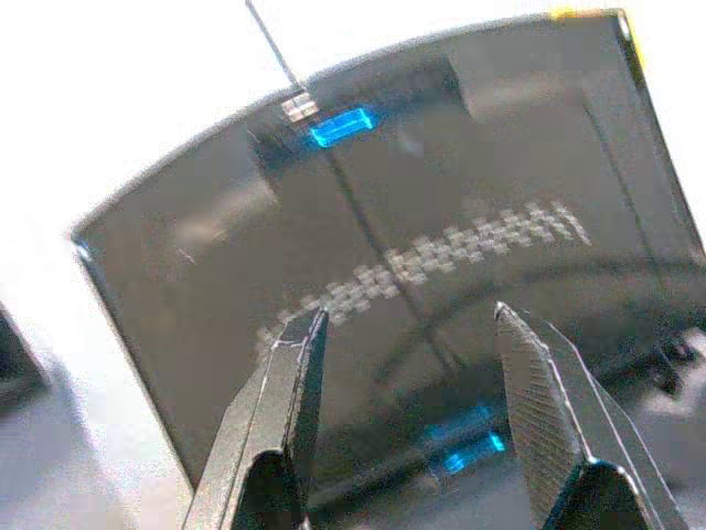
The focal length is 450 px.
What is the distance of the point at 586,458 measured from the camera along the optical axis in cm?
6.4

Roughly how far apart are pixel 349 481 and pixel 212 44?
0.398m

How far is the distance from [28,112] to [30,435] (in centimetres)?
29.3

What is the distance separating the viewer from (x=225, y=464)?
0.216 feet

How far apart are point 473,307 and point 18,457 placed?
404 millimetres

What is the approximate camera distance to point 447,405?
1.102 ft

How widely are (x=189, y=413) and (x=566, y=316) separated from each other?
285 millimetres

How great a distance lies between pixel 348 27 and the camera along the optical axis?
0.423m

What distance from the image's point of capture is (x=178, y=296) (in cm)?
30.4

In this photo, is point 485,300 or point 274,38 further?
point 274,38

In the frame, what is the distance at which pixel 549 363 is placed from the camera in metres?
0.079

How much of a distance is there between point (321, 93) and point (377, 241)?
10.4cm

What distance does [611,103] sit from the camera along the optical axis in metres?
0.316

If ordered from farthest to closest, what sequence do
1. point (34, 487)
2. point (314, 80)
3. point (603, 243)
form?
point (34, 487) > point (603, 243) > point (314, 80)

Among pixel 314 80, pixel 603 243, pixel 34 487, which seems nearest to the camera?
pixel 314 80

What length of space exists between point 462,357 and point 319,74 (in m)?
0.222

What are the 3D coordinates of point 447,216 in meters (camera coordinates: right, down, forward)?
(0.065, -0.031, 0.313)

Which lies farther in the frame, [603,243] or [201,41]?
[201,41]

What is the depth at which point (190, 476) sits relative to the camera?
0.315 meters

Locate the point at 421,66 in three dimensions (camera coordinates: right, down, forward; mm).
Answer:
(44, -128, 292)

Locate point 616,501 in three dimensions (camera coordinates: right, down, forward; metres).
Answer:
(0.037, 0.034, 0.063)

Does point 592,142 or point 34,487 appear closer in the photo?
point 592,142

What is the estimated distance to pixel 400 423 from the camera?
0.334m
